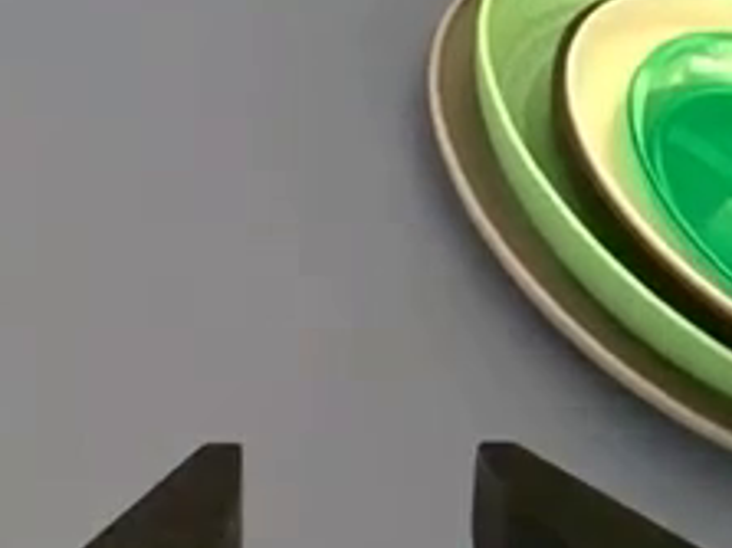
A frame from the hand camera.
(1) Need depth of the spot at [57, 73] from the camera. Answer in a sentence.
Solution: The spot at [57, 73] sits about 348 mm away.
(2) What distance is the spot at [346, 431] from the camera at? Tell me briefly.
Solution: About 301 mm.
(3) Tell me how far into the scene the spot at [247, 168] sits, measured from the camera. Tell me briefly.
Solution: About 352 mm.
